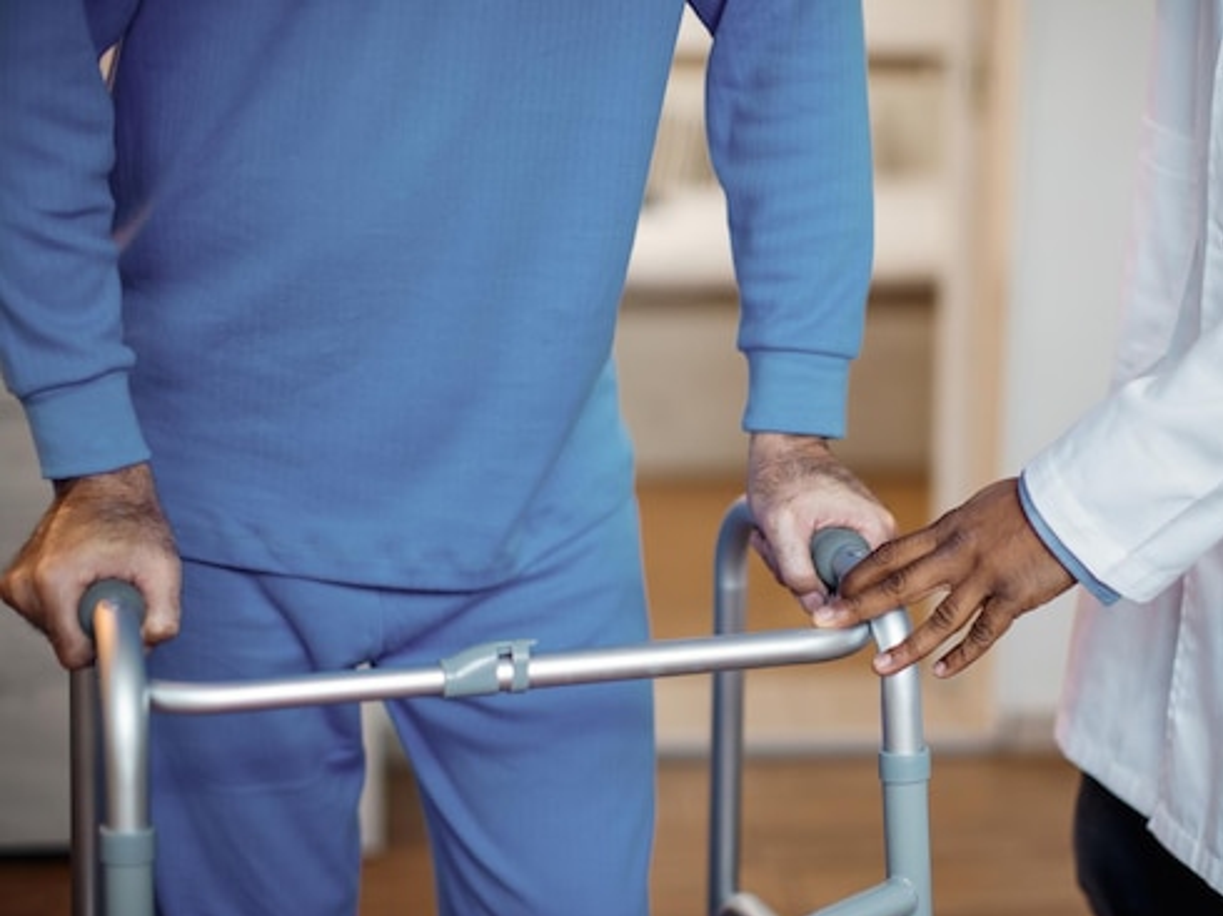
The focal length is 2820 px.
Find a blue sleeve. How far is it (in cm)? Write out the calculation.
Pixel: (1064, 552)
Opposite edges: (1019, 482), (1109, 602)
Size in the image = √((1109 - 1019)² + (602 - 482)²) = 150 px
Physical size ≈ 9.7 cm
Depth = focal length × physical size / size in the image = 2820 × 9.7 / 150 = 182.4 cm
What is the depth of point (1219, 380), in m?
1.771
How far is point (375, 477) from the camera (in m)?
1.879
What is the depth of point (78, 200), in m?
1.761
